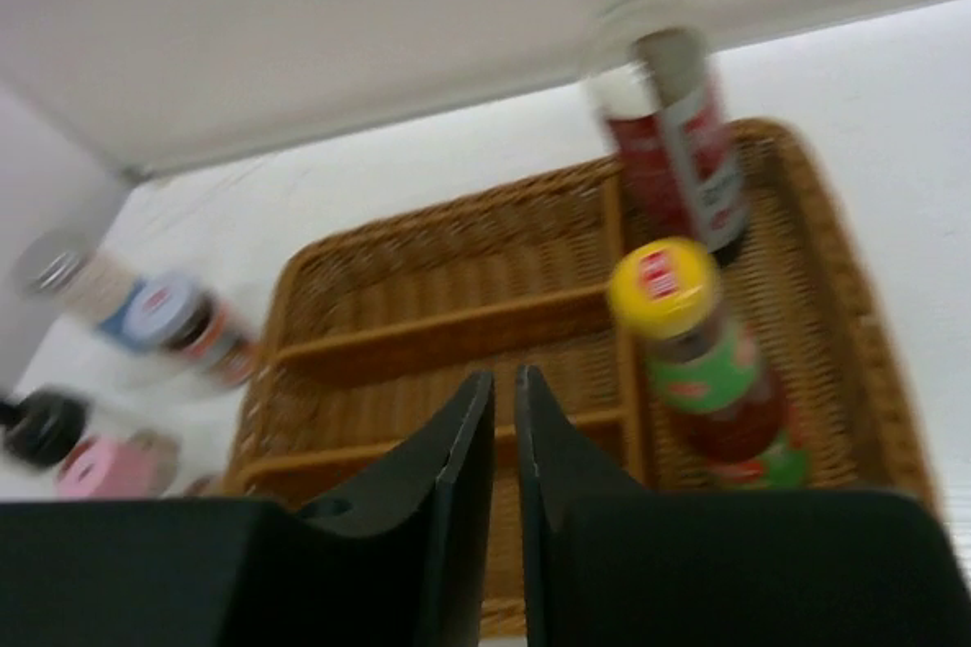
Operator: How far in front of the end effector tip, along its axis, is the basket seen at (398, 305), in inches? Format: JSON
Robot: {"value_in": 9.8}
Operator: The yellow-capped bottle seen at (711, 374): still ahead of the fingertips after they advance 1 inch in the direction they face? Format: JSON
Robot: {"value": true}
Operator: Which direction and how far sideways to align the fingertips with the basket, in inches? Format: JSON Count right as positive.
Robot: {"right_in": -3.8}
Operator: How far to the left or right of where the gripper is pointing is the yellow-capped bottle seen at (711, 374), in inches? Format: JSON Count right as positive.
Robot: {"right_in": 2.8}
